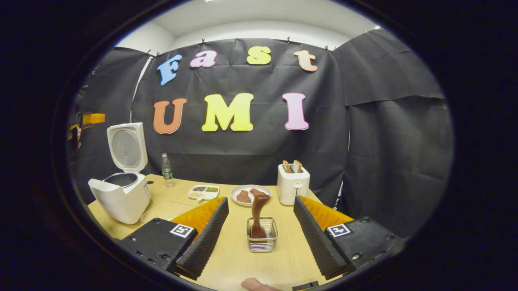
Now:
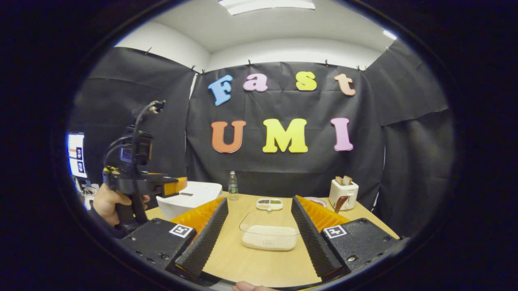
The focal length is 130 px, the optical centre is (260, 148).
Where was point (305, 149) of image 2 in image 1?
[250, 127]
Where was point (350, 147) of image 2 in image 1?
[305, 126]
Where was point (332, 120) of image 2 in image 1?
[284, 95]
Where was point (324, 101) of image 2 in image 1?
[277, 75]
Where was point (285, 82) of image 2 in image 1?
[236, 57]
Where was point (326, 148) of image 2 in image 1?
[275, 126]
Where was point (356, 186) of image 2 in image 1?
[307, 174]
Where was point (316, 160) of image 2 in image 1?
[263, 140]
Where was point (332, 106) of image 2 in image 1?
[286, 80]
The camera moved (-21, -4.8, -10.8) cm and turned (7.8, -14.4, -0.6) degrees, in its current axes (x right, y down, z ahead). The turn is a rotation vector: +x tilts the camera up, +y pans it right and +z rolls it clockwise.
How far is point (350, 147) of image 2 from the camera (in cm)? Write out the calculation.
In image 1: (305, 126)
Lens distortion: too large to triangulate
Estimated depth ≈ 88.8 cm
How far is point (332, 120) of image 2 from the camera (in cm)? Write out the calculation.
In image 1: (284, 95)
Lens distortion: too large to triangulate
Estimated depth ≈ 94.9 cm
